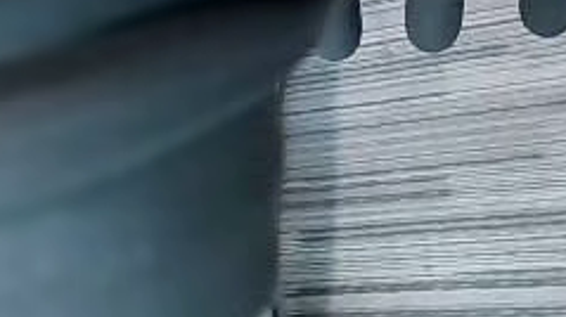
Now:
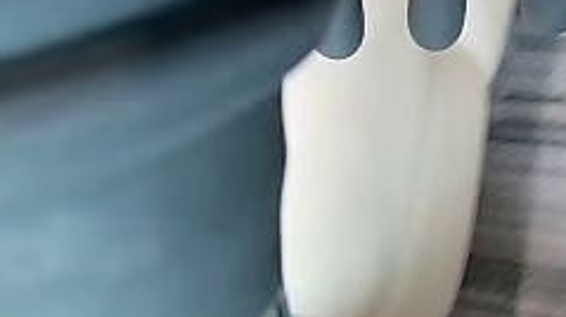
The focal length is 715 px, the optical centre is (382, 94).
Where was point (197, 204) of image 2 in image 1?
on the gripper
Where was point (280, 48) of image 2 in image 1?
on the gripper
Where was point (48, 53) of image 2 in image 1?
on the gripper
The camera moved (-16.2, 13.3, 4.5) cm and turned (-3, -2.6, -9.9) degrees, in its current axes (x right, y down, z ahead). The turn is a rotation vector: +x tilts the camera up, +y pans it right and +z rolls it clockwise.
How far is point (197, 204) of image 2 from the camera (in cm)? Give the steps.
Match in image 1: it moves with the camera, so can't triangulate
Depth: about 5.9 cm
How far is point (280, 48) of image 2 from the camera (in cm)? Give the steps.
Match in image 1: it moves with the camera, so can't triangulate
Depth: about 5.9 cm
